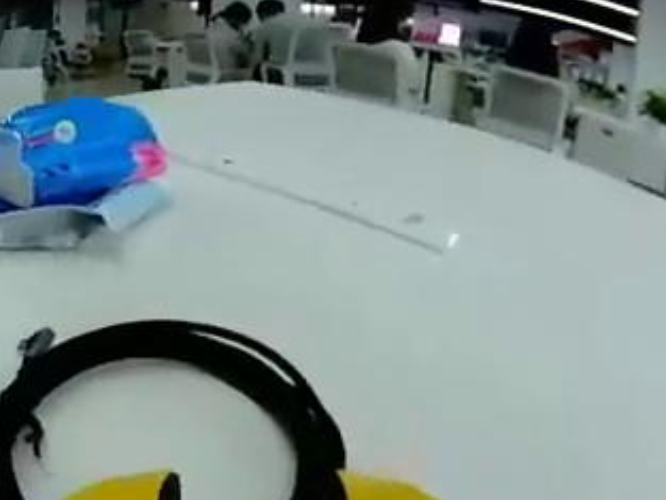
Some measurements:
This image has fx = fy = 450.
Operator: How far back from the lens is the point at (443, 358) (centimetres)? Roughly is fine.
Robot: Around 22 cm.
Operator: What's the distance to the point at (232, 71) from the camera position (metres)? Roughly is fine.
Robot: Around 3.41 m.
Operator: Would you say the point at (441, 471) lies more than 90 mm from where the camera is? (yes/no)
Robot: Yes.
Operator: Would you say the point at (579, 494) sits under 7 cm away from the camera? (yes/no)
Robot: No.
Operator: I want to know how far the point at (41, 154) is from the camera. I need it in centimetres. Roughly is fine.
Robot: Around 26 cm.
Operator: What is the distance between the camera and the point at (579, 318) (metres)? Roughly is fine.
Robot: Around 0.27 m.
